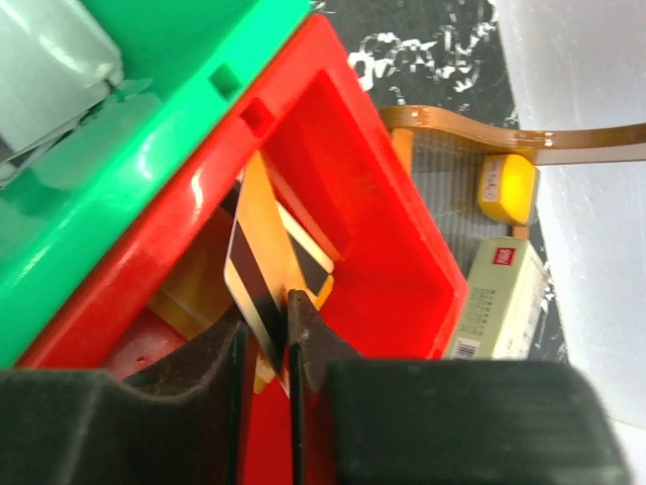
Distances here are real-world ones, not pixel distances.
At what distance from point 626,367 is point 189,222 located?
606mm

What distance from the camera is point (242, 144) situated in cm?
9.2

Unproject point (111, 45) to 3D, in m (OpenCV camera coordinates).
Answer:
(-0.067, -0.062, 0.134)

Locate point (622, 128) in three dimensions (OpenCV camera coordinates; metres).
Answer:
(0.163, -0.062, 0.249)

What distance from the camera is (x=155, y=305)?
14.7 cm

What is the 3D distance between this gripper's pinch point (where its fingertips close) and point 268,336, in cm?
1.9

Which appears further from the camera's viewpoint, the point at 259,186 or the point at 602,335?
the point at 602,335

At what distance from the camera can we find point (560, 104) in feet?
1.277

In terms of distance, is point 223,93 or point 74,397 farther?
point 223,93

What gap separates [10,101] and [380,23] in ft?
0.641

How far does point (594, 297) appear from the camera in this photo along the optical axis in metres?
0.491

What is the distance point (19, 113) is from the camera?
4.61 inches

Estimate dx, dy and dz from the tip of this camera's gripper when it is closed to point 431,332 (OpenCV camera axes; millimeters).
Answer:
(58, 14, 15)

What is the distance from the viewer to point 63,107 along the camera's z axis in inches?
4.91

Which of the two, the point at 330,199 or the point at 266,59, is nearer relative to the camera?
the point at 266,59

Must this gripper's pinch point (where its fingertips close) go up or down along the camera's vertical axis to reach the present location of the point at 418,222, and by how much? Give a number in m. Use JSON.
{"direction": "up", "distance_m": 0.025}

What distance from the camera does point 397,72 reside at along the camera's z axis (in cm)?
26.2

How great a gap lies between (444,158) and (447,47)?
0.076 meters

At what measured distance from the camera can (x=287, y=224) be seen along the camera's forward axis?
0.169m

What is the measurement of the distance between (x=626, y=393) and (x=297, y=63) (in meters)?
0.638

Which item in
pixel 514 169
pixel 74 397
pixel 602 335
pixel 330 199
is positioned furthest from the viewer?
pixel 602 335

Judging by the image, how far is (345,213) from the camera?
15.7cm

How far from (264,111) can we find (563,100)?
0.373m

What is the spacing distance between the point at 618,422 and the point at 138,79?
0.716 meters

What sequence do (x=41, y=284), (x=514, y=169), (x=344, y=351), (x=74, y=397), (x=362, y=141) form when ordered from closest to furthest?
(x=74, y=397) → (x=41, y=284) → (x=344, y=351) → (x=362, y=141) → (x=514, y=169)

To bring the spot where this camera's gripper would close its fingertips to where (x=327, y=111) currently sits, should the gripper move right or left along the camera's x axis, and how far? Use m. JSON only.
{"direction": "right", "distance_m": 0.019}

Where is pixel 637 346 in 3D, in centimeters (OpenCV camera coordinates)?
(34.5, 11.4, 50.0)
